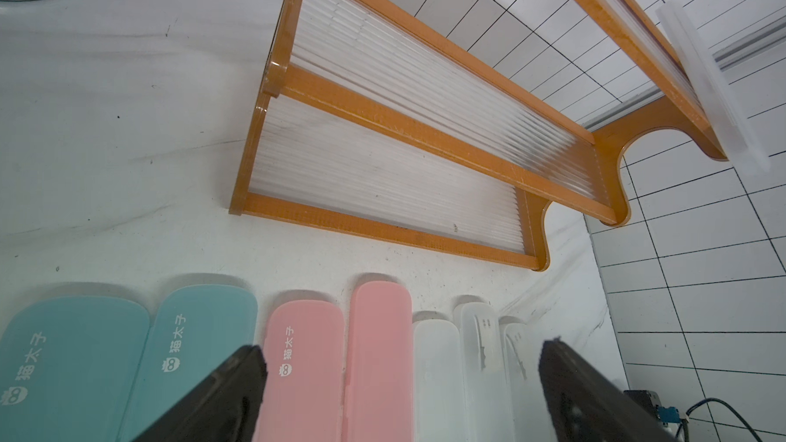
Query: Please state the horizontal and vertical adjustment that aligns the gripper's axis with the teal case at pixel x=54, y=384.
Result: It's 21.9 cm left and 10.4 cm down.
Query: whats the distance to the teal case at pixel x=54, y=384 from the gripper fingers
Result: It's 24.8 cm.
